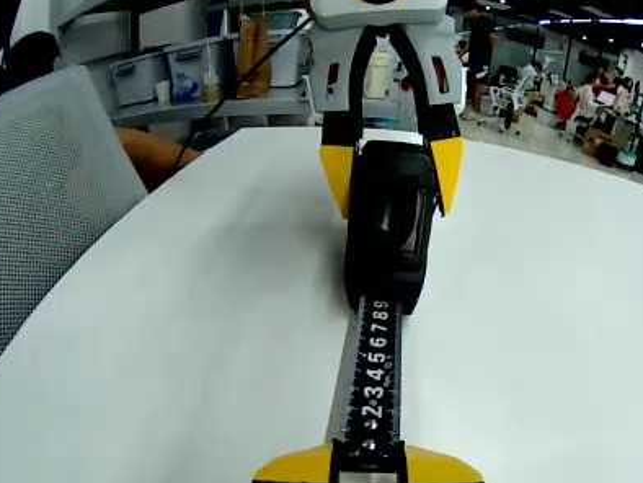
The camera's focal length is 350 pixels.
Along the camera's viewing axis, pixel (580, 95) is three hundred fifty centimetres out.
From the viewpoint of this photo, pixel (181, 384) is sixteen centimetres away.
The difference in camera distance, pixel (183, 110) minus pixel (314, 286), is eighty-six centimetres.
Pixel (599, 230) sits twenty-nine centimetres from the camera.
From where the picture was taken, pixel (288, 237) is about twenty-seven centimetres away.
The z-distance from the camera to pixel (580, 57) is four hundred five centimetres.
